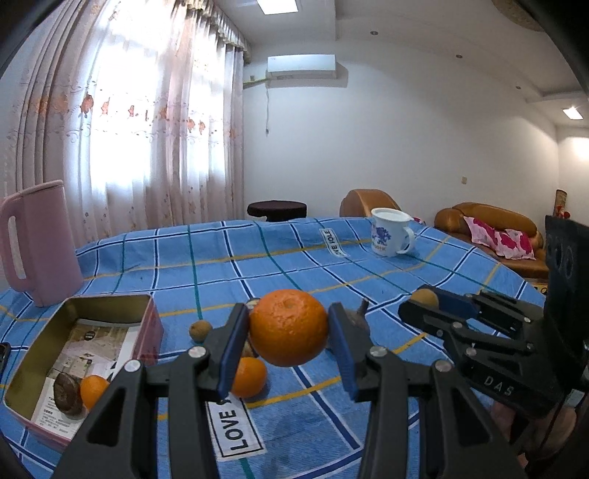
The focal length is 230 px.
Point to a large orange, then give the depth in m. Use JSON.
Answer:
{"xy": [289, 327], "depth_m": 0.107}

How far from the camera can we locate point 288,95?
87.41 inches

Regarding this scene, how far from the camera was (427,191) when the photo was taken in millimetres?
2328

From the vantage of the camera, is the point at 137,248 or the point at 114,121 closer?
the point at 137,248

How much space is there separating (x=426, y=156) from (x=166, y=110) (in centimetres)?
272.5

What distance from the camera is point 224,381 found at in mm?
68

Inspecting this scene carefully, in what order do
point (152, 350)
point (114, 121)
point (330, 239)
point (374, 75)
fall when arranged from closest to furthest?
point (152, 350) < point (330, 239) < point (114, 121) < point (374, 75)

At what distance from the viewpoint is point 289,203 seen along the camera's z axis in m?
2.375

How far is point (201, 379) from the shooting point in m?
0.066

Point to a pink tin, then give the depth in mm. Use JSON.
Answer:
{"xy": [145, 328], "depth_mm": 184}

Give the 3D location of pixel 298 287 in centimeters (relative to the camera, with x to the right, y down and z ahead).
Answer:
(1.7, 5.7, 35.6)

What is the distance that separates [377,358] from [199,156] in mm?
2017

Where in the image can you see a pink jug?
(36, 243)

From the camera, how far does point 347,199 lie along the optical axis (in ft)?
6.114

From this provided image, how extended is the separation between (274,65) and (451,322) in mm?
2893

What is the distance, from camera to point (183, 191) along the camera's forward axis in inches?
60.31

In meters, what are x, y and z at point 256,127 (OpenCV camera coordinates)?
(-0.378, -1.497, 2.405)

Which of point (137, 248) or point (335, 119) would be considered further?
point (335, 119)

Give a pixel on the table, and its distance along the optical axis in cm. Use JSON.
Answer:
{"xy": [367, 273], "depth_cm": 40.4}

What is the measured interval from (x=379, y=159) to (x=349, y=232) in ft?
7.316

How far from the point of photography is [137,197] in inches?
43.28
